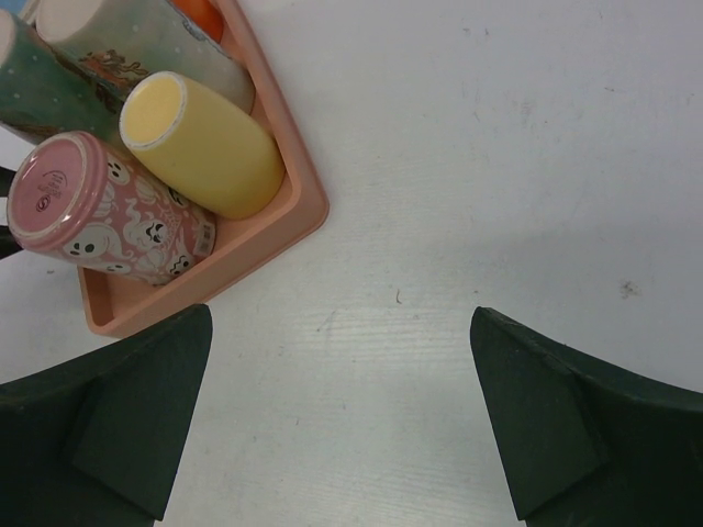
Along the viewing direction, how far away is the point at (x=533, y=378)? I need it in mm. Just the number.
101
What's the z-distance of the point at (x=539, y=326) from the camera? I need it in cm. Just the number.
27.3
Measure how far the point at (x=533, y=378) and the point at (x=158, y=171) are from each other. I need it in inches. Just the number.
10.5
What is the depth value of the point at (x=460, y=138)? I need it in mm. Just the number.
323
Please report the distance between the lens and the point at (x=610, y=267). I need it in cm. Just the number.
26.7
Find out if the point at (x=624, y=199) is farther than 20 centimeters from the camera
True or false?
true
